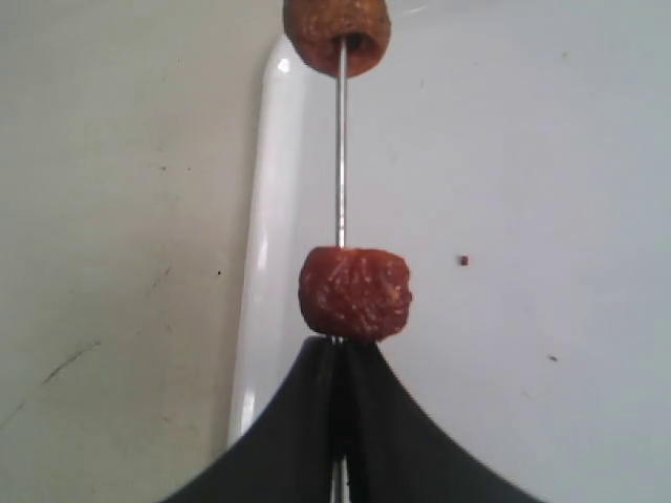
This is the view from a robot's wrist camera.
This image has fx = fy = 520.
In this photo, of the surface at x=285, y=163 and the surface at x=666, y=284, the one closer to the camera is the surface at x=666, y=284.
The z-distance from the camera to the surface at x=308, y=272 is 10.9 cm.
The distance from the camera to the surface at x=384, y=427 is 7.9 cm.
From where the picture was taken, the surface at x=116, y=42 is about 33.4 cm away.
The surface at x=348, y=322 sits 10.2 cm from the camera.
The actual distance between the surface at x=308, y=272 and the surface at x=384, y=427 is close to 3.9 cm.
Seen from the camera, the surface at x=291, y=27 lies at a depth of 11.2 cm.
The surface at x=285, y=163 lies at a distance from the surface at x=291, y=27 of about 12.6 cm.
